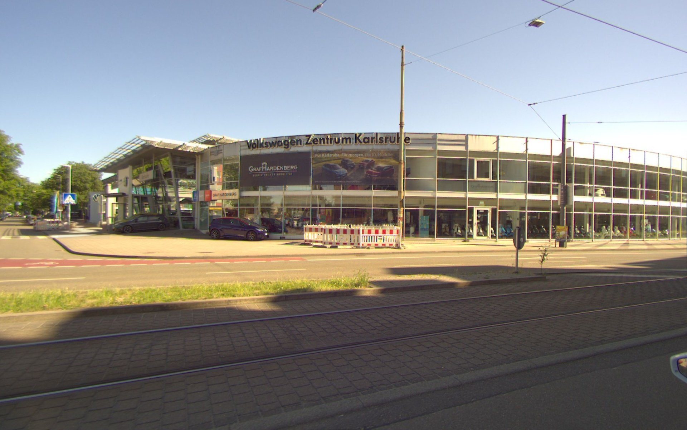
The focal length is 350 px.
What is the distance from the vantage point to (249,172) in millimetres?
27077

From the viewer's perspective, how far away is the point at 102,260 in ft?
39.4

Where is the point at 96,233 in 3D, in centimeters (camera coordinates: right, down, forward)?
(-1799, 110, 2534)

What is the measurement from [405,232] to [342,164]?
625cm

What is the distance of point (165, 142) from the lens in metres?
29.0

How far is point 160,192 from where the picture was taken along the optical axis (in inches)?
1504

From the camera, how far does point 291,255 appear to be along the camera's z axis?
572 inches

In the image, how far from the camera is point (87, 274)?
28.8 ft

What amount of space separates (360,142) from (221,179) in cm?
1243

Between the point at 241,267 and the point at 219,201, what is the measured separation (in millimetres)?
24361

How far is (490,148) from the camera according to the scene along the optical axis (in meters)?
24.9

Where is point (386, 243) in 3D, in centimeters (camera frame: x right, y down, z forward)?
(241, 148, 2114)

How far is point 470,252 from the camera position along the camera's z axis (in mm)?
15911

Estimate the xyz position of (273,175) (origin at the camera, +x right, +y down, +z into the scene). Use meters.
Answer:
(-5.40, -2.98, 26.02)

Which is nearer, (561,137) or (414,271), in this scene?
(414,271)

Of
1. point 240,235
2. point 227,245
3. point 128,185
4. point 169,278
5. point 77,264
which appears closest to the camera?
point 169,278

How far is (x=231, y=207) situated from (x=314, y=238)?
1618 centimetres

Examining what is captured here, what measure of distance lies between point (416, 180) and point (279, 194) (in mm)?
10474

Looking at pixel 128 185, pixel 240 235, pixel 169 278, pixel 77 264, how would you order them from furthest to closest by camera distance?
pixel 128 185
pixel 240 235
pixel 77 264
pixel 169 278

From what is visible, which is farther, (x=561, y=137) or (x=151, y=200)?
(x=151, y=200)

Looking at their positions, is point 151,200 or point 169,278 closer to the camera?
point 169,278

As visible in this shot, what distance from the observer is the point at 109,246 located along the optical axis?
1702 cm

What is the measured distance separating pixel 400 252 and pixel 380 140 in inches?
412
